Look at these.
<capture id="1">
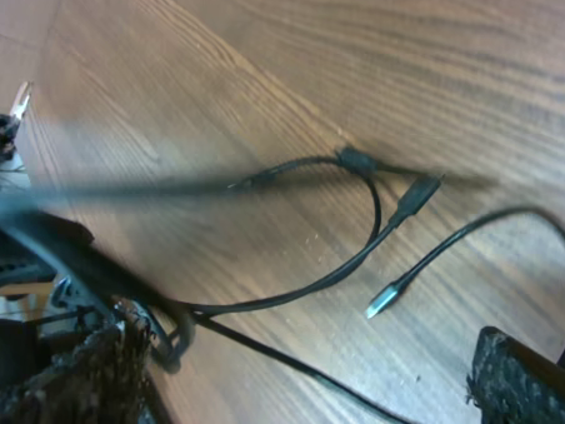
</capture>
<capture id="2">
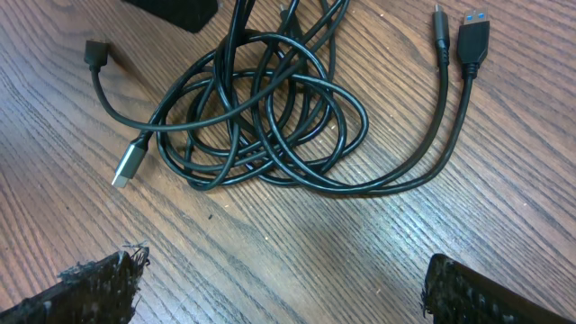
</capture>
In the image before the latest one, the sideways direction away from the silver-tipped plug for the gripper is left.
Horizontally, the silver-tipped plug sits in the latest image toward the left.
